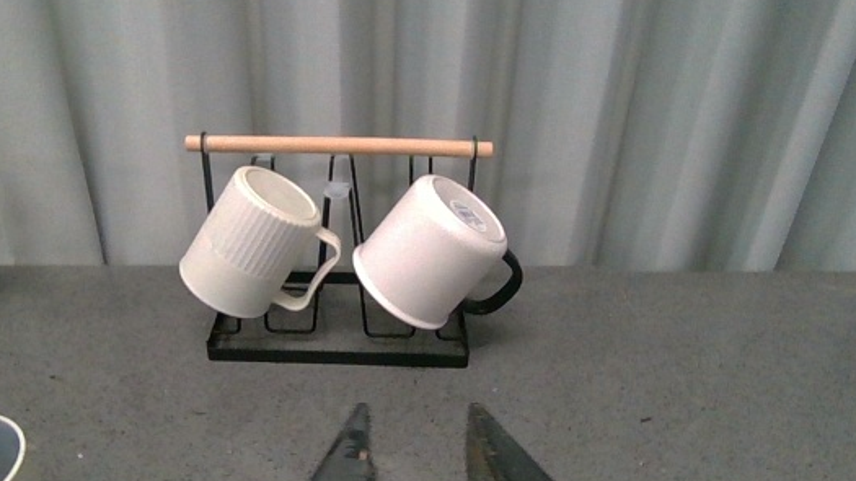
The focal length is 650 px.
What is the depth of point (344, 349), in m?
0.574
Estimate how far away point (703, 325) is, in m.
0.617
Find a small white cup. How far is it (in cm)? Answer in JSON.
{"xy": [263, 220], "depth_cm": 47.3}
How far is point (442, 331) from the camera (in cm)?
59.8
